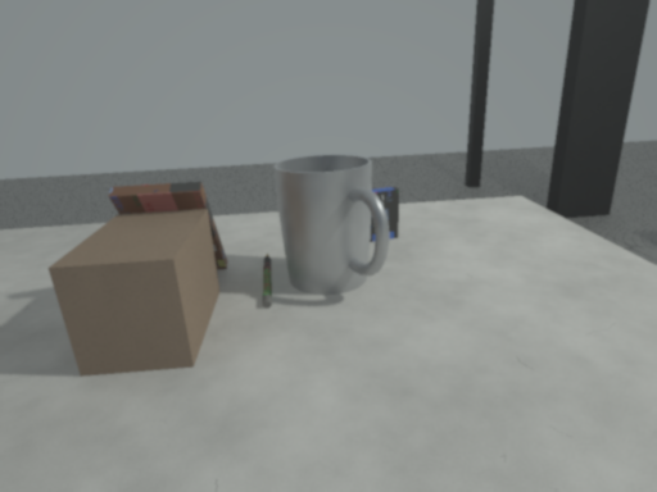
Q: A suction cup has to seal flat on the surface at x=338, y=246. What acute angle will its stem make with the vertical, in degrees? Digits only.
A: 87
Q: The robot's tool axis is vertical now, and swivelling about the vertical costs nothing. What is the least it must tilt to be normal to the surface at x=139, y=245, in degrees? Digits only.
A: 0
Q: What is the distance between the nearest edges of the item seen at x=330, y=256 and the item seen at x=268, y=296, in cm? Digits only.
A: 1.5
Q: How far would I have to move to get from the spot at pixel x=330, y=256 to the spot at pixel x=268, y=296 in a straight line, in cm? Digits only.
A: 5.6
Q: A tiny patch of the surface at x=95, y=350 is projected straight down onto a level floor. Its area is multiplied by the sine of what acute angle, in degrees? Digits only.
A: 0
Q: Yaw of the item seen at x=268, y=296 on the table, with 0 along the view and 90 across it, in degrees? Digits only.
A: 6
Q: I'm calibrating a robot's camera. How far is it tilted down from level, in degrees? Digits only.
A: 21
